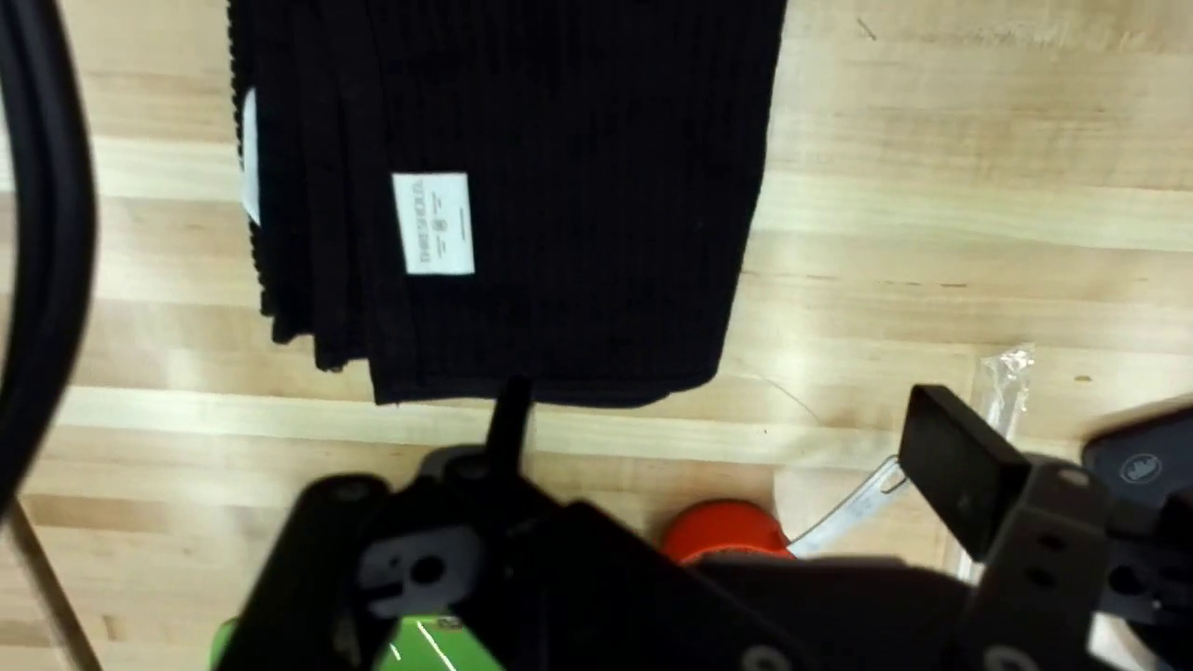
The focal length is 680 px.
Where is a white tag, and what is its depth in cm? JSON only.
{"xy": [432, 192], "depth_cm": 26.4}
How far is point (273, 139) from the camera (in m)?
0.259
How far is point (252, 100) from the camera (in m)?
0.256
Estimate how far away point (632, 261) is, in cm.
28.1
